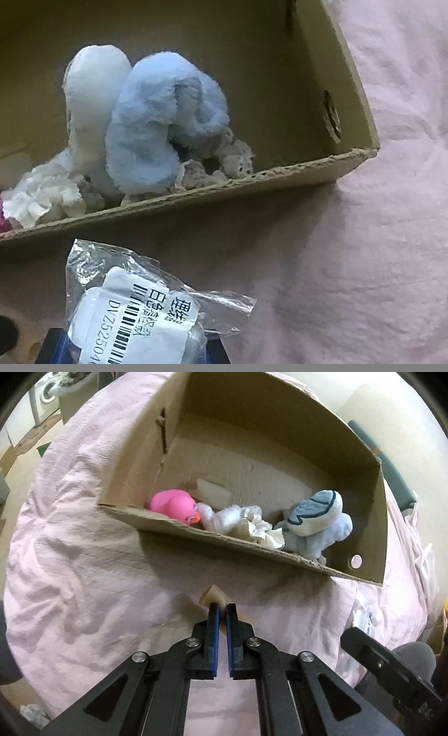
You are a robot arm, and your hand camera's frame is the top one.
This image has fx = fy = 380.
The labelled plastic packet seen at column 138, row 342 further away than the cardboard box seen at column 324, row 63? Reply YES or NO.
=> NO
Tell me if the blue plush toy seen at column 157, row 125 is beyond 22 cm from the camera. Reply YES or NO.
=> NO
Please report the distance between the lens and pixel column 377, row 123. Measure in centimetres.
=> About 22.0 cm
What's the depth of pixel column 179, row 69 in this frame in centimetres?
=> About 16.0 cm
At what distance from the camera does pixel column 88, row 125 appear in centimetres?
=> About 16.4 cm
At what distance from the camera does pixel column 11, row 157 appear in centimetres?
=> About 23.7 cm
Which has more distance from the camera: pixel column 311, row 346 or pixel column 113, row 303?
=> Pixel column 311, row 346
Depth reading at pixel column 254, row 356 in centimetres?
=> About 16.5 cm
